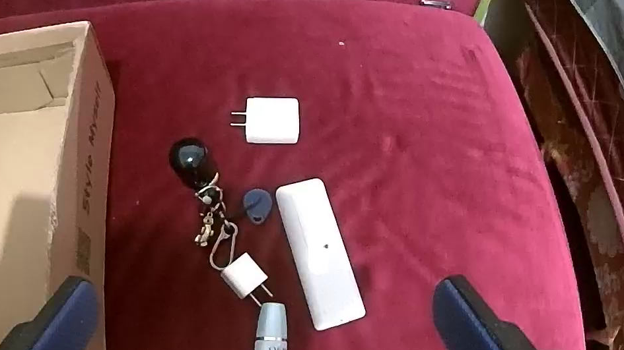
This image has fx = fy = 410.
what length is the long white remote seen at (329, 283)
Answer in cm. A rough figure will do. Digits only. 13
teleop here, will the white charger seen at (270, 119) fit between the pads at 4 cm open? No
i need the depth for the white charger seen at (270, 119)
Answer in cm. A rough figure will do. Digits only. 39
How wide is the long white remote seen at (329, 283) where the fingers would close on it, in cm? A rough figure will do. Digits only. 5
